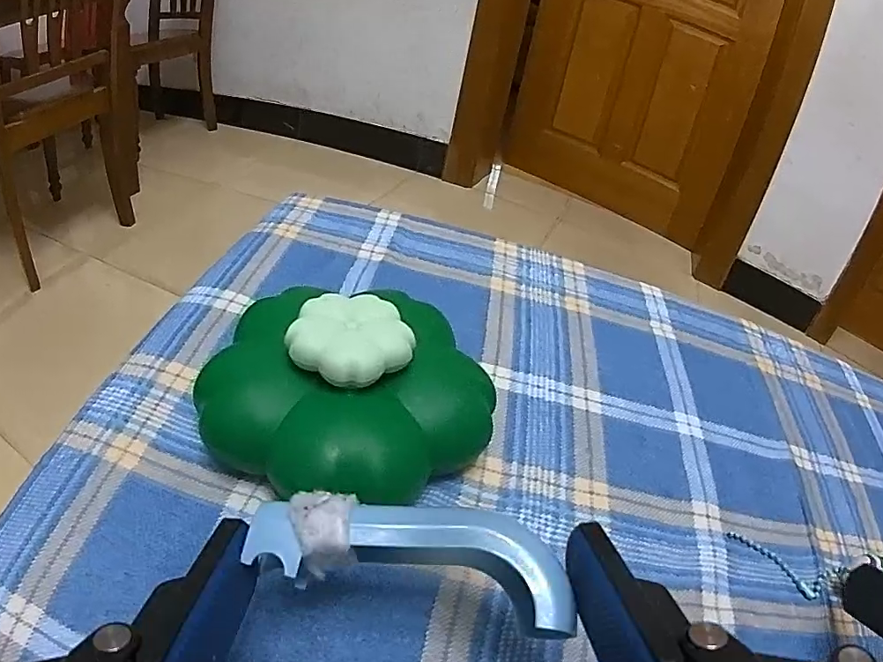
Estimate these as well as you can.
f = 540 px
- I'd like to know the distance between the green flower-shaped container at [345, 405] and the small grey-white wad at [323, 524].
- I get 0.050 m.
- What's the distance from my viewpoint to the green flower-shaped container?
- 0.151 m, roughly.
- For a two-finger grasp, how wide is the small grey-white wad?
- Looks like 0.011 m.
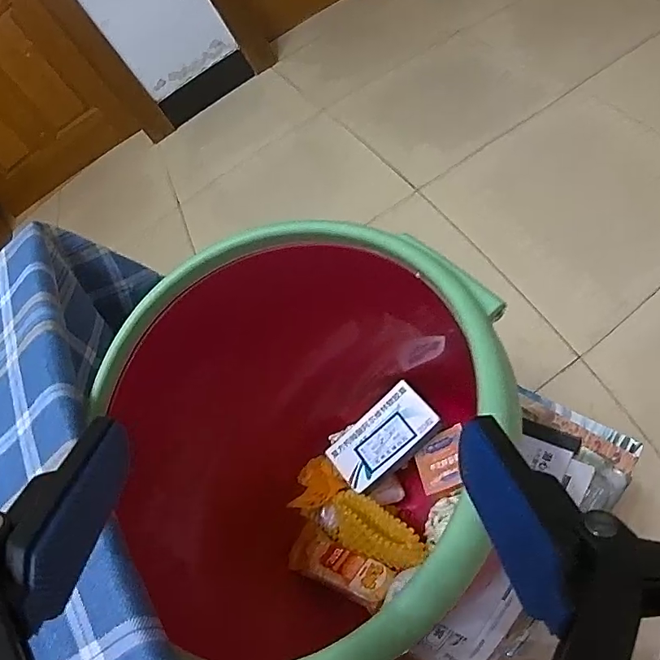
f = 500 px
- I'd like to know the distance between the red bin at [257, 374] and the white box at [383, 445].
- I get 0.114 m.
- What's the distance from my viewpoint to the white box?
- 0.375 m, roughly.
